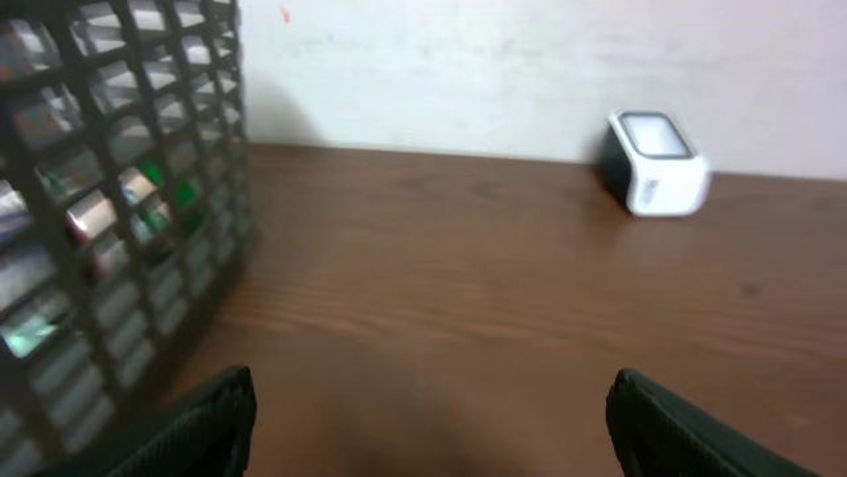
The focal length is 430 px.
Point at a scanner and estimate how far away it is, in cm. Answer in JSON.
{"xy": [653, 162], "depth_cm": 46.5}
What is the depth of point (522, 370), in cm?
30.9
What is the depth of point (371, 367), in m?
0.305
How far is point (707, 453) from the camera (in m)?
0.062
